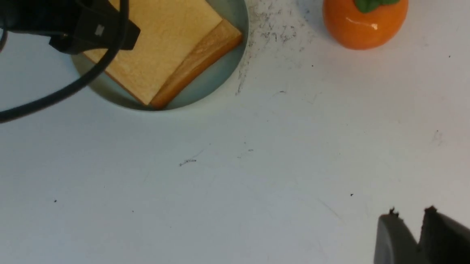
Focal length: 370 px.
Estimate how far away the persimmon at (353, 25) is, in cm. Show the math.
True span: about 7.3 cm
Opposite edges: (325, 25), (402, 25)
Span in pixels = 402 - 325 = 77 px
Distance from the camera = focal length * true span / span in pixels = 370 * 7.3 / 77 = 35.1 cm
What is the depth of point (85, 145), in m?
0.371
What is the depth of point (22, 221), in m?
0.353
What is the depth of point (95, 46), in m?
0.275
